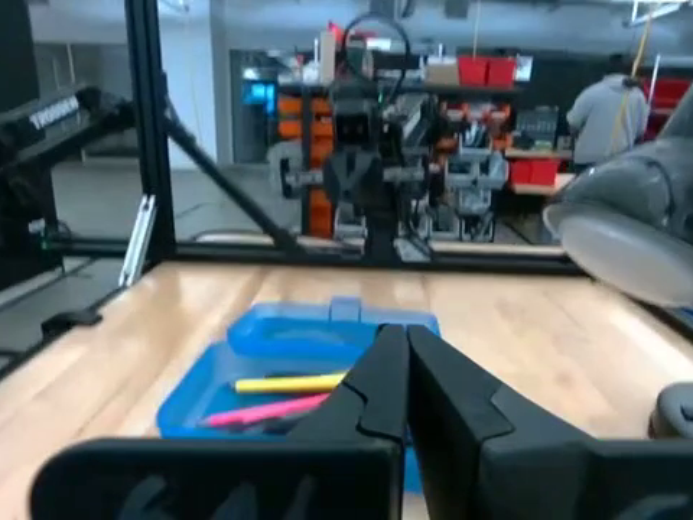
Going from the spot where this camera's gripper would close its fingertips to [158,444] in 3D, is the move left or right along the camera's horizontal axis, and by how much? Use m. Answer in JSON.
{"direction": "left", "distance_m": 0.028}

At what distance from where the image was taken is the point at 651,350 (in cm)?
52.2

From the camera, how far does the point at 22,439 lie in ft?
1.201

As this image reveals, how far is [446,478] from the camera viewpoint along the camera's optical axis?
7.1cm

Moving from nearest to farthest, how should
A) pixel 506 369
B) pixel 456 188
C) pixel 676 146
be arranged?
pixel 676 146 → pixel 506 369 → pixel 456 188

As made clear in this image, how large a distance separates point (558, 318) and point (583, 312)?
1.98 inches

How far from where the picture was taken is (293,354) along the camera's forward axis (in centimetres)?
45.1

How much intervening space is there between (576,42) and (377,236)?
402.8cm

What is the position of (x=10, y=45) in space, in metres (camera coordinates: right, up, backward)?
(-1.823, 1.165, -2.574)

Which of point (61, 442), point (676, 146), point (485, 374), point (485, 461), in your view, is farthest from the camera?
point (61, 442)

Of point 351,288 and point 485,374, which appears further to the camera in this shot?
point 351,288

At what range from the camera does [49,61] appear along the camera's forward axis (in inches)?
164.86

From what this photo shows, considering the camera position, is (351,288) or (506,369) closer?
(506,369)

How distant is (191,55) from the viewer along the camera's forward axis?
4.247 meters

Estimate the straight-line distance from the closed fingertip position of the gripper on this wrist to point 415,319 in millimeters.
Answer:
452

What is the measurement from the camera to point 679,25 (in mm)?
3672

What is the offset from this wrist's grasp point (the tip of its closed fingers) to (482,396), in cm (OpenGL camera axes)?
(0.7, -0.1, 4.0)

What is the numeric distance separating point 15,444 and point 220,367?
16.2cm

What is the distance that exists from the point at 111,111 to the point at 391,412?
68.4 cm

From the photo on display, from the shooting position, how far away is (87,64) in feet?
13.750

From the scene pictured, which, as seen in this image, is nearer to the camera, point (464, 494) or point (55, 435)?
point (464, 494)

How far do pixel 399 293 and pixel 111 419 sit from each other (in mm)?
402

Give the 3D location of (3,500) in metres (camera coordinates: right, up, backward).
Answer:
(-0.225, -0.158, -0.311)

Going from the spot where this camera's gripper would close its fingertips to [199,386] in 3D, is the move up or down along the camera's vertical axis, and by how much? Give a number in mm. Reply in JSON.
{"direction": "down", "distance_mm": 90}

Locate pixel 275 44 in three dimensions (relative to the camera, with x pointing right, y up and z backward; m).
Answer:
(-0.630, 1.910, -4.162)

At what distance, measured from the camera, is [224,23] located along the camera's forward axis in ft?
13.682

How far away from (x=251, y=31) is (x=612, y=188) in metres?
4.468
